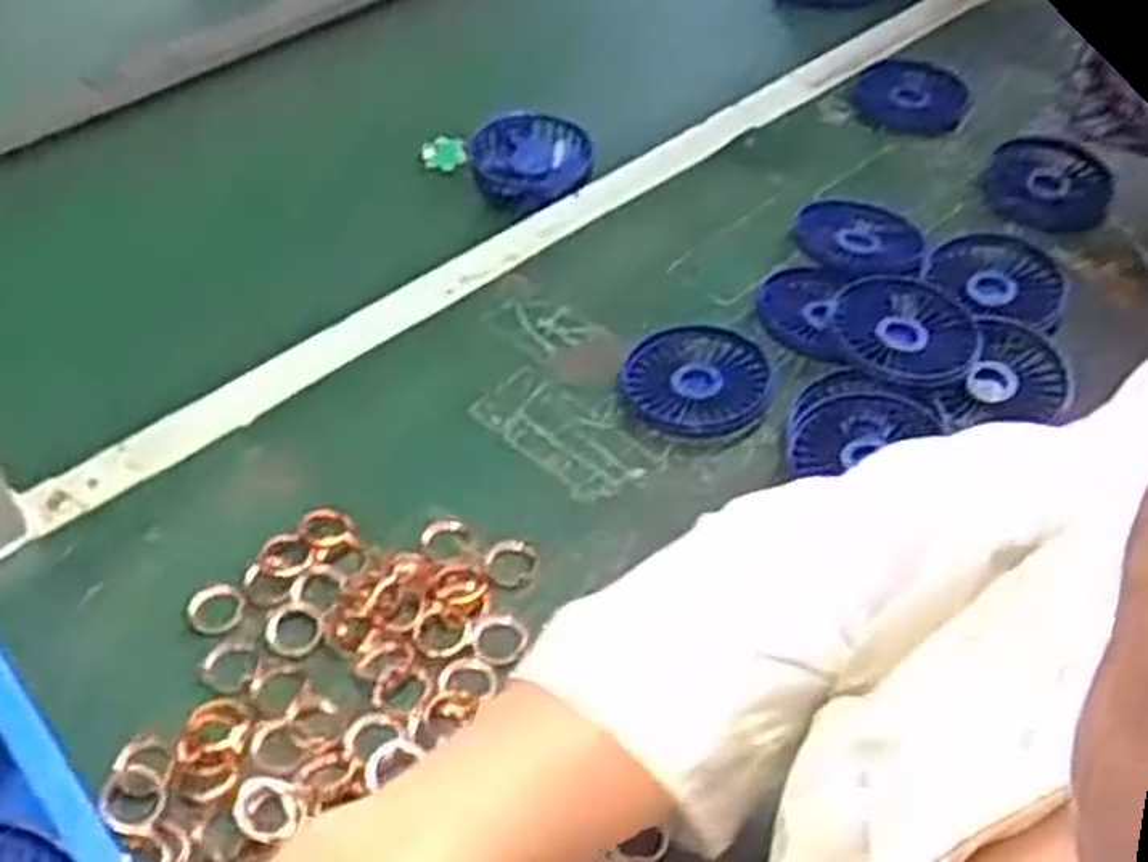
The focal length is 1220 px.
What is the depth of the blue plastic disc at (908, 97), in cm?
96.8
